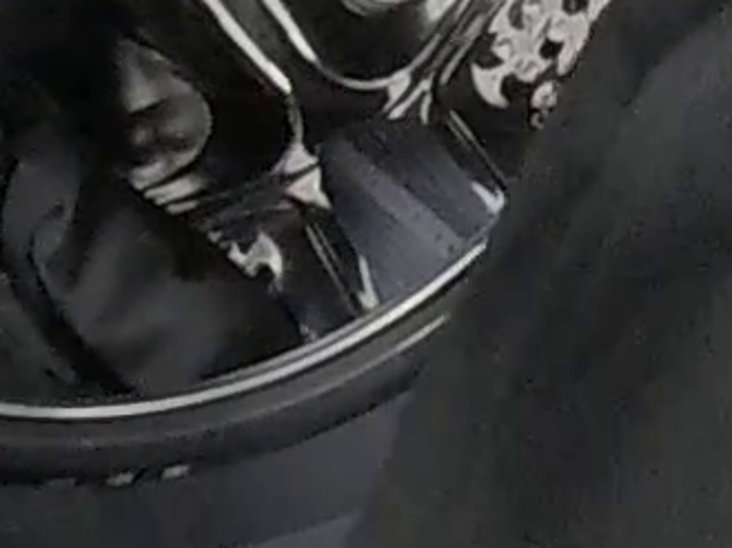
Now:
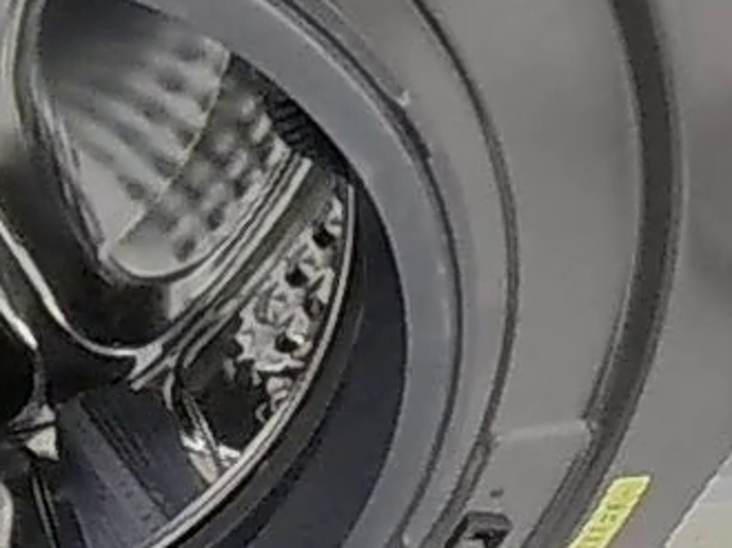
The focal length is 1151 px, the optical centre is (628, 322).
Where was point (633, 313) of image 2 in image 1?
out of view
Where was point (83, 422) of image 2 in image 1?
[351, 155]
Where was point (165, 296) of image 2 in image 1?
[411, 18]
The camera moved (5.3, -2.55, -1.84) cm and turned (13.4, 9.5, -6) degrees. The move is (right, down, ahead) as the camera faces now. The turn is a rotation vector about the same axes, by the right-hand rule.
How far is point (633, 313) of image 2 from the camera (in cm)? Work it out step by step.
Match in image 1: out of view, so can't triangulate
Estimated depth: about 38.3 cm
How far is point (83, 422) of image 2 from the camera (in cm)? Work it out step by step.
Match in image 1: (351, 155)
Lens distortion: too large to triangulate
Estimated depth: about 57.2 cm
